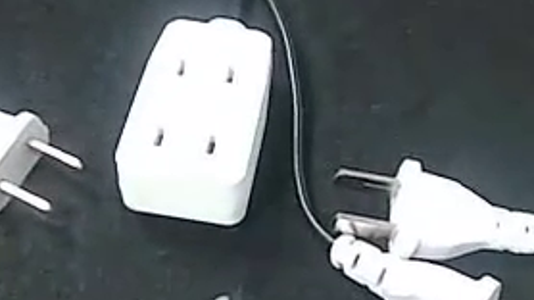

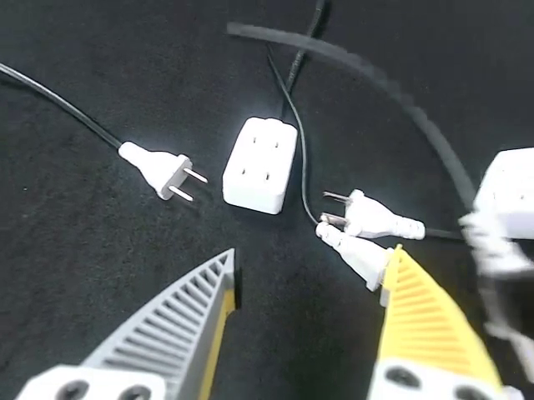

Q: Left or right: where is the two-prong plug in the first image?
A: right
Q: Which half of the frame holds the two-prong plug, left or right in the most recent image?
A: left
